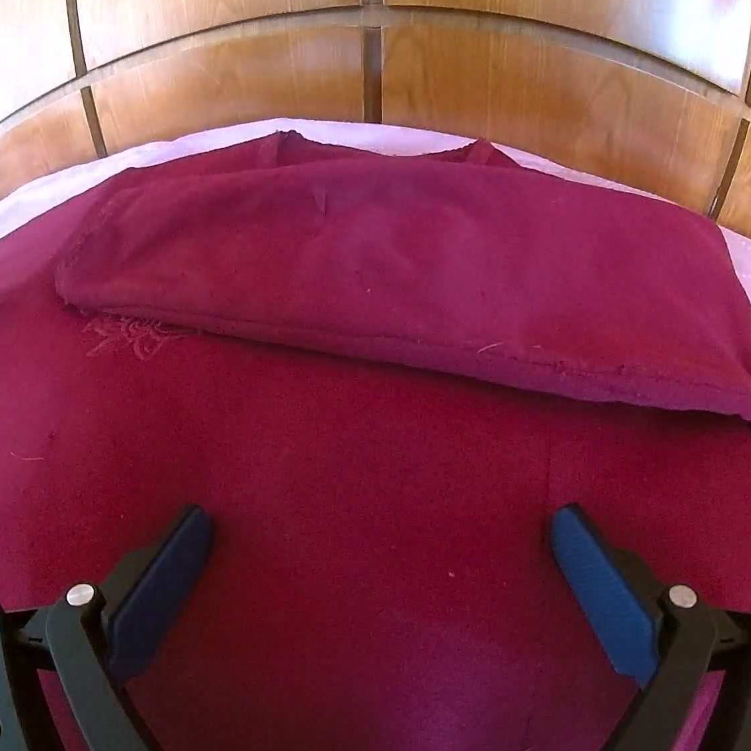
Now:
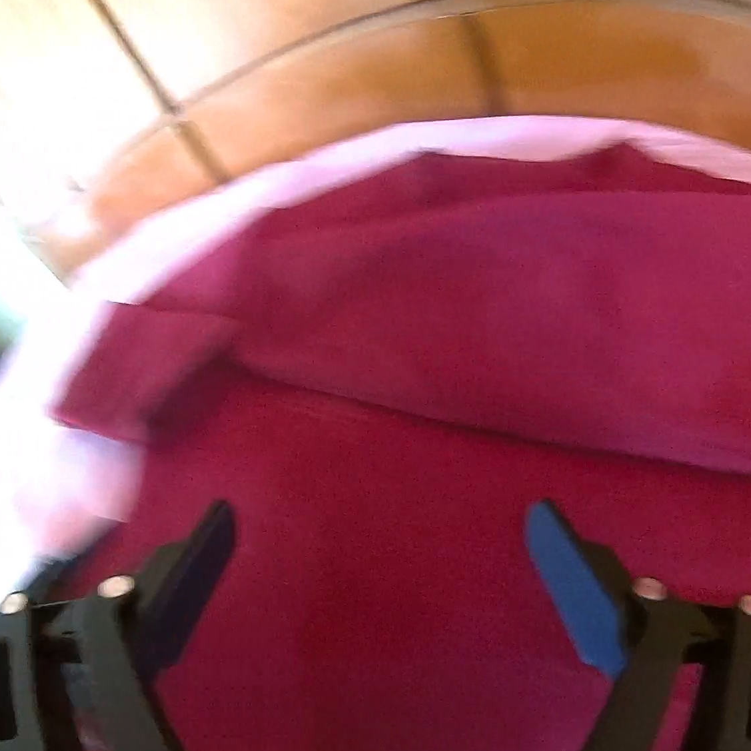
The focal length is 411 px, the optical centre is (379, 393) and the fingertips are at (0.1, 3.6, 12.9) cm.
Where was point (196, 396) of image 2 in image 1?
[10, 324]
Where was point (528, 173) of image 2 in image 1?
[383, 157]
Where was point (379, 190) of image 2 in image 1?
[235, 155]
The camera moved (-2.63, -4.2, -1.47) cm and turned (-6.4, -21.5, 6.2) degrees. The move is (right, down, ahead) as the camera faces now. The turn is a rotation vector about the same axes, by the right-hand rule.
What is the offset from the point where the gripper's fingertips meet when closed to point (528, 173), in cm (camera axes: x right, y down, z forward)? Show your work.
Same point in image 1: (383, 157)
Lens distortion: noticeable, but triangulation still works here
Without the rotation = (383, 157) rotated by (6.4, 21.5, -6.2) degrees = (519, 64)
Disparity in y = 64 - 173 = -109 px
Pixels from centre = 64 - 393 = -329 px
Depth = (focal length * move down - pixels from centre * move ahead) / disparity = (411 * (-4.2) - (-329) * (-1.47)) / (-109) = (-1726.2 - 483.63) / (-109) = -2209.83 / (-109) = 20.3 cm
Right of the camera: about 8.7 cm
Down from the camera: about -12.8 cm
From the fingertips = (right, down, depth) - fingertips = (8.7, -12.8, 20.3) - (0.1, 3.6, 12.9) = (8.6, -16.4, 7.4) cm
Between the fingers? no
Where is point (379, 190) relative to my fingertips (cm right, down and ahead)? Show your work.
Same point in image 1: (235, 155)
Lens distortion: too large to triangulate
Depth: about 24.4 cm
Right of the camera: about 0.0 cm
Down from the camera: about -13.1 cm
From the fingertips = (right, down, depth) - fingertips = (0.0, -13.1, 24.4) - (0.1, 3.6, 12.9) = (-0.1, -16.7, 11.5) cm
Between the fingers? no
